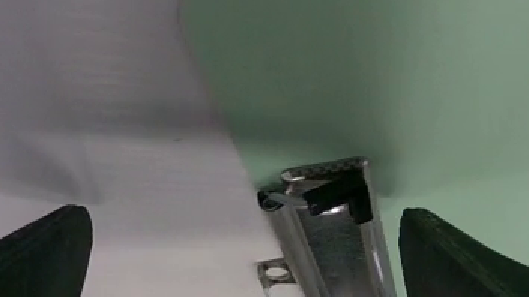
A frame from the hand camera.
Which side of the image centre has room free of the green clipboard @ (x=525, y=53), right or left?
left
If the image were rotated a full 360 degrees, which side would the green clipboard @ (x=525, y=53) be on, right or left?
right
